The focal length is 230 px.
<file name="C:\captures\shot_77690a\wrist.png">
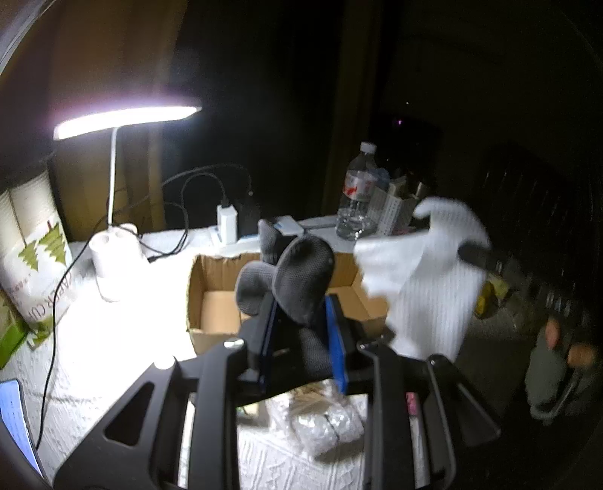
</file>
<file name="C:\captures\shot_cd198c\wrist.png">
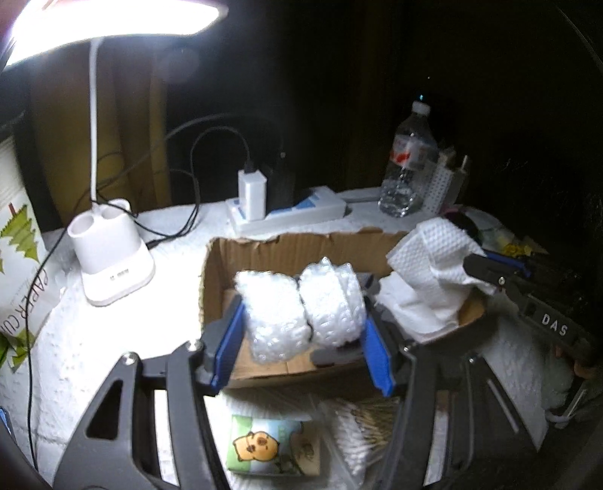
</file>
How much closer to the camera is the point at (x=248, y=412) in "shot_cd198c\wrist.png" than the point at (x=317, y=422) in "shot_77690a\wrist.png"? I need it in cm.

2.7 cm.

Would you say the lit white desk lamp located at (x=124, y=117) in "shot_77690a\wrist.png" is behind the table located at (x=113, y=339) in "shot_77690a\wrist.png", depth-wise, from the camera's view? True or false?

False.

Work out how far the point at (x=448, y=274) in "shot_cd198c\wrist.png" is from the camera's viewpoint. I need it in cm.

15.7 cm.

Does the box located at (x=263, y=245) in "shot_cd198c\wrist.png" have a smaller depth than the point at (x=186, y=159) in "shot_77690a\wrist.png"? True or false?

True.

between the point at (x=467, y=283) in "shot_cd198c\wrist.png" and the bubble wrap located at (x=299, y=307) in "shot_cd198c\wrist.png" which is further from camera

The point at (x=467, y=283) in "shot_cd198c\wrist.png".

